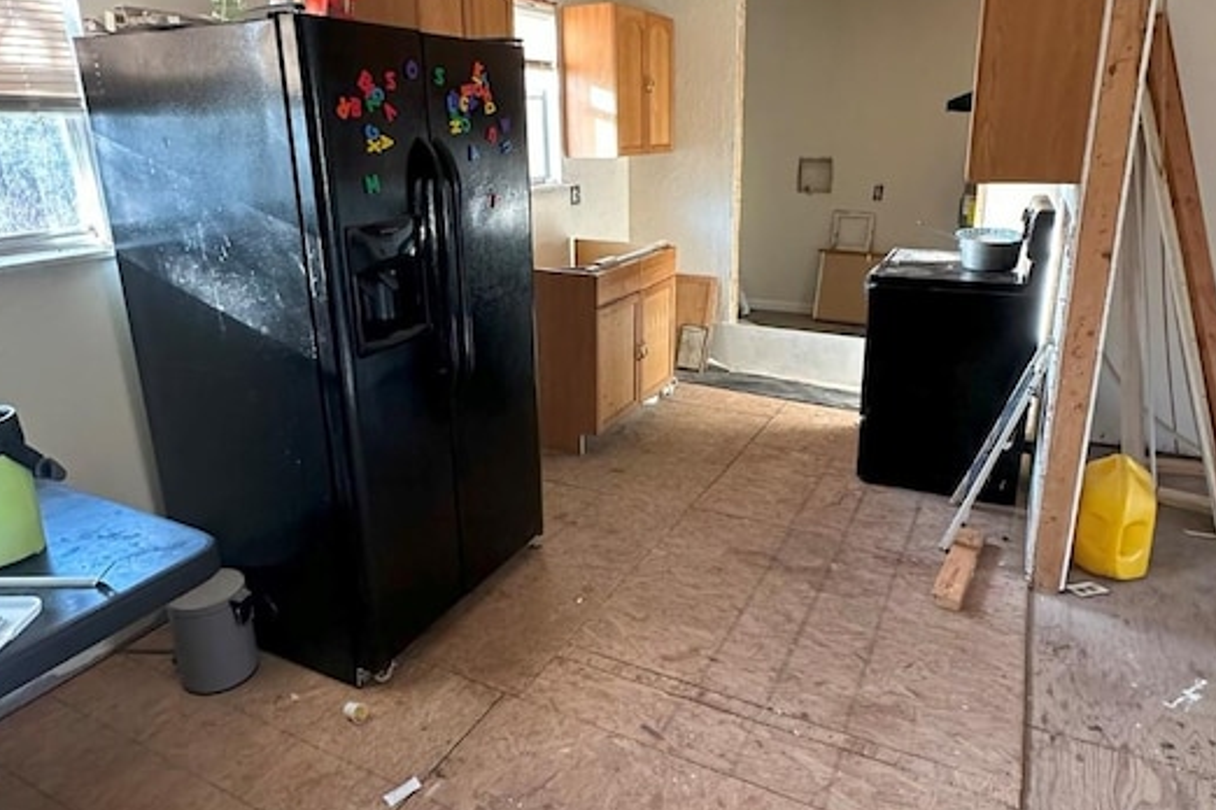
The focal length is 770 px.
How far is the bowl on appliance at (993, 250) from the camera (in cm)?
319.5
